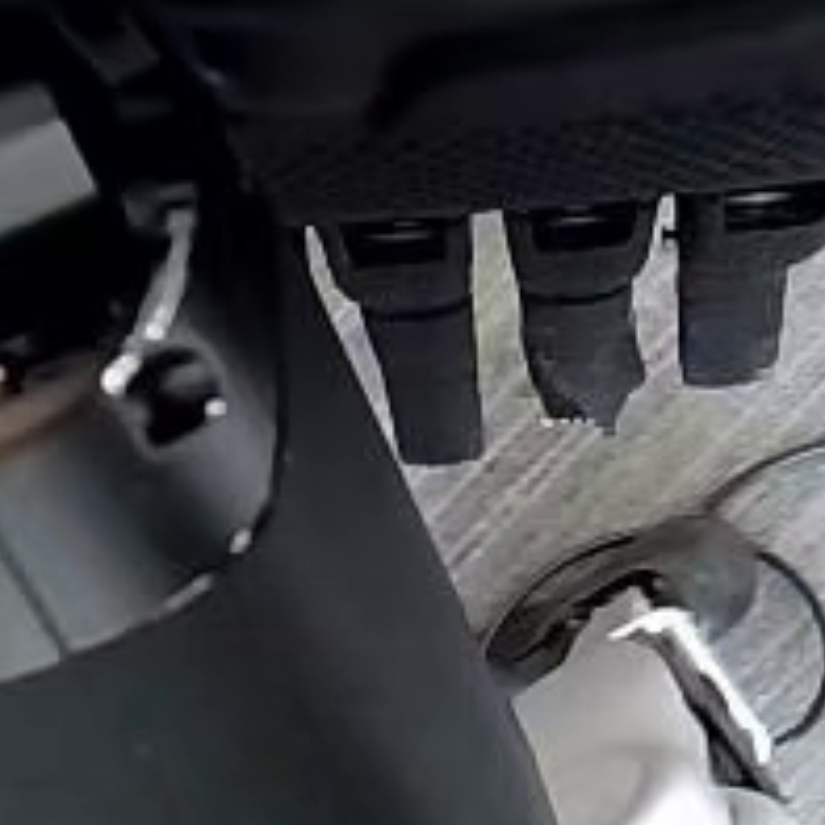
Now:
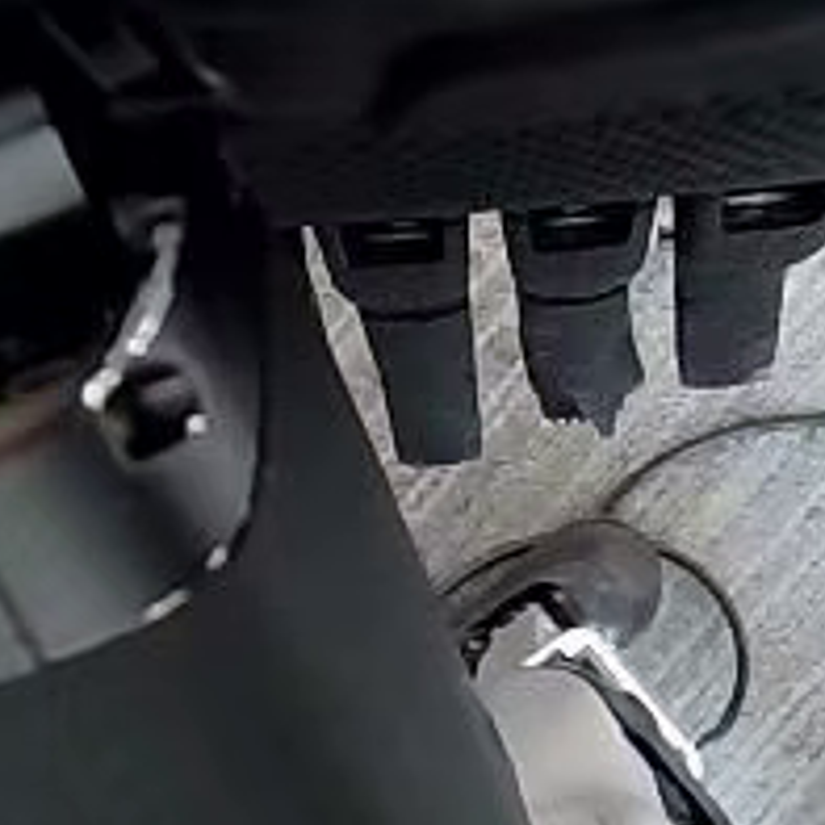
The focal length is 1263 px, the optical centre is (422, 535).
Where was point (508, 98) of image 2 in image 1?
on the gripper
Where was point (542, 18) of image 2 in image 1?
on the gripper
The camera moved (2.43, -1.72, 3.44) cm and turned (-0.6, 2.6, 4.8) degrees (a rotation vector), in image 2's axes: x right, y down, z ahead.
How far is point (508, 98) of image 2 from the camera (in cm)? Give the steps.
In image 1: it moves with the camera, so can't triangulate
Estimated depth ≈ 6.1 cm
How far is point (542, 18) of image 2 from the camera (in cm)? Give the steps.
In image 1: it moves with the camera, so can't triangulate
Estimated depth ≈ 5.3 cm
